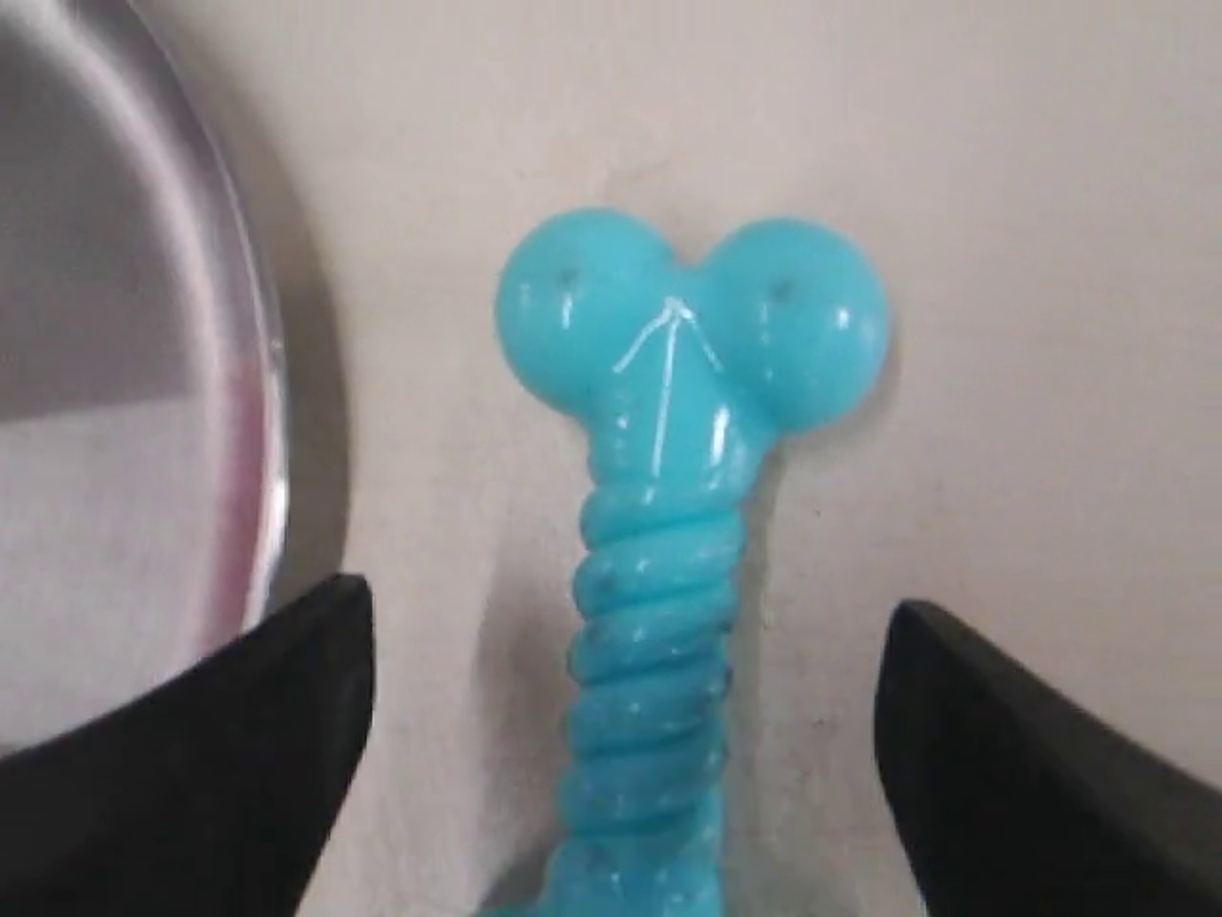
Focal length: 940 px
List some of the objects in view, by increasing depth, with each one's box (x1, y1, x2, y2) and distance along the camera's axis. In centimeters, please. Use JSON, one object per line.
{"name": "turquoise bone toy", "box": [496, 210, 888, 917], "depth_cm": 13.8}
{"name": "silver metal bowl", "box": [0, 0, 286, 745], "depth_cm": 17.6}

